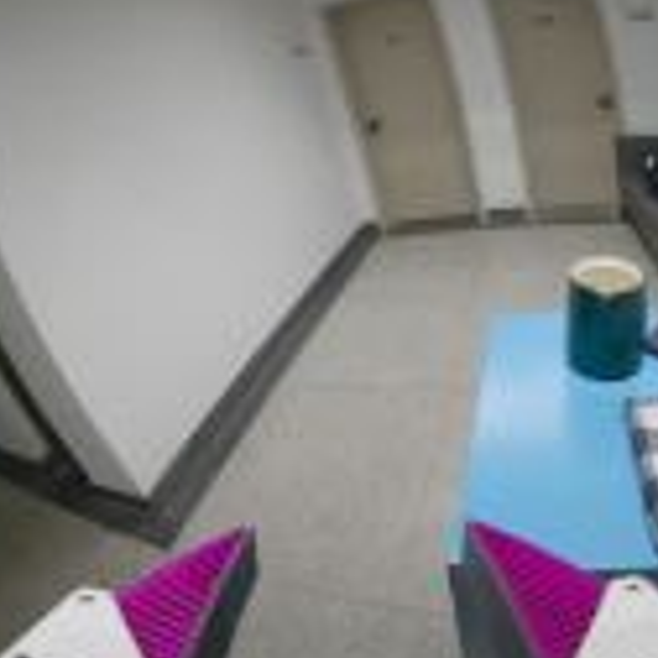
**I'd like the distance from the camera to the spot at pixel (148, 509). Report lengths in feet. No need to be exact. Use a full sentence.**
As far as I can tell, the spot at pixel (148, 509) is 6 feet from the camera.

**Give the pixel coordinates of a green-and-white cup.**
(608, 305)

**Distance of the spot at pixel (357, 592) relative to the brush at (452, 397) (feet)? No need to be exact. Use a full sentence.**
I don't see the brush anywhere in the frame.

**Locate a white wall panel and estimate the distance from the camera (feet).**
(86, 216), 5 feet

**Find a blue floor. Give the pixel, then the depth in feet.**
I can't find the blue floor in this picture.

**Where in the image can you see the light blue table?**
(587, 446)

